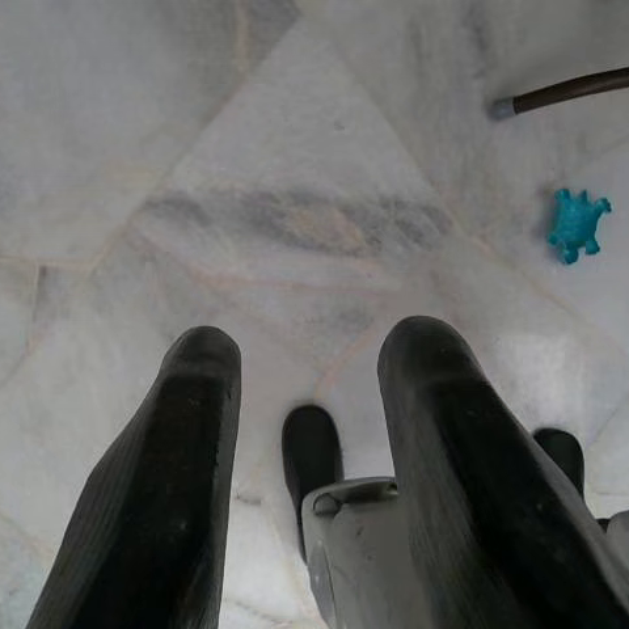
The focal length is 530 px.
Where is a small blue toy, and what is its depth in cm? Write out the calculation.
Location: (577, 223)
Endpoints: (572, 264), (584, 190)
Size in the image = √((584 − 572)² + (264 − 190)²) = 75 px
Physical size ≈ 9.3 cm
Depth = focal length × physical size ÷ size in the image = 530 × 9.3 ÷ 75 = 65.7 cm
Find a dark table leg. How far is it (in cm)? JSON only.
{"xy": [600, 87], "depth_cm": 58.0}
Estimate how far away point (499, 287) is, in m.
0.660
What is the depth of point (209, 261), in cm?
66.3
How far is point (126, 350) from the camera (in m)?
0.659
